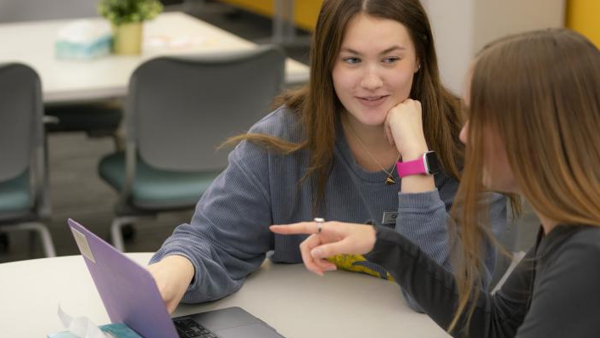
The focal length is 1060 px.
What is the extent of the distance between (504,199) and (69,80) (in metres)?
1.82

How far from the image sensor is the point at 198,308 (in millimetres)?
1696

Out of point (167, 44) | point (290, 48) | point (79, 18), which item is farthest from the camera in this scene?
point (290, 48)

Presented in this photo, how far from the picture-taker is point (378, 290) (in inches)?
70.0

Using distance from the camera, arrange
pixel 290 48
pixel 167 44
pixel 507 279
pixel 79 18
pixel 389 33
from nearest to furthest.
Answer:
pixel 507 279
pixel 389 33
pixel 167 44
pixel 79 18
pixel 290 48

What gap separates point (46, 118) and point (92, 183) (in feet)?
3.55

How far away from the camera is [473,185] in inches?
51.6

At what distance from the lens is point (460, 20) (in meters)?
5.06

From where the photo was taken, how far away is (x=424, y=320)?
1.65m

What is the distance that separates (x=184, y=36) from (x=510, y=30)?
178 cm

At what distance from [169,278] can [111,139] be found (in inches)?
149

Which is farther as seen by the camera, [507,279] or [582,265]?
[507,279]

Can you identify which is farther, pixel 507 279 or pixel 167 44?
pixel 167 44

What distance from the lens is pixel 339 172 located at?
191cm

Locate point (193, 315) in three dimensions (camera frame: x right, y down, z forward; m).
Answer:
(-0.16, 0.23, 1.63)

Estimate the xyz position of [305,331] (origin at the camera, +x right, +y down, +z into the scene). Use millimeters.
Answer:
(8, 247, 1609)

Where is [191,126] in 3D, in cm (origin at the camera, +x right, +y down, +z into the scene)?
(-32, -12, 312)

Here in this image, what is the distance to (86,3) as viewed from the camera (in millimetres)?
4602

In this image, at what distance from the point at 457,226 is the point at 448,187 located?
1.31ft

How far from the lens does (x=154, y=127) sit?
3.09 m

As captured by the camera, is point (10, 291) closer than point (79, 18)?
Yes

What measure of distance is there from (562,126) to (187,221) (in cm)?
293

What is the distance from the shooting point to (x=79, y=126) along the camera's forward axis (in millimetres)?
3840
